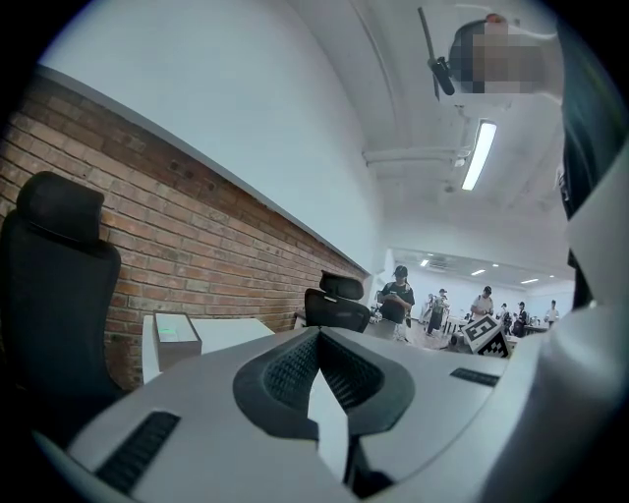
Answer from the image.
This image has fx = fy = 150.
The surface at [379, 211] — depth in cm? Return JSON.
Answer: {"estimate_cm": 291.5}
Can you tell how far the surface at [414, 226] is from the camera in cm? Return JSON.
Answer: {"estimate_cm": 287.6}
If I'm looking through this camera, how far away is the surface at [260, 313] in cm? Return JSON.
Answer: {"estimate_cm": 94.3}
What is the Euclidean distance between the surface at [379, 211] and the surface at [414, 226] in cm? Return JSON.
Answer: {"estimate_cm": 85.4}
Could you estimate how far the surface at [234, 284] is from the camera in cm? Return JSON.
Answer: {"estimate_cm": 76.5}
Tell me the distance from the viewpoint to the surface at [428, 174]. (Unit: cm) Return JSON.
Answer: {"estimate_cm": 205.2}
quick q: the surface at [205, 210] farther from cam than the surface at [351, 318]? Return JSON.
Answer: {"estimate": false}
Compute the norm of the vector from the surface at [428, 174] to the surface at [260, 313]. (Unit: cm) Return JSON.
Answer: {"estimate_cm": 313.0}
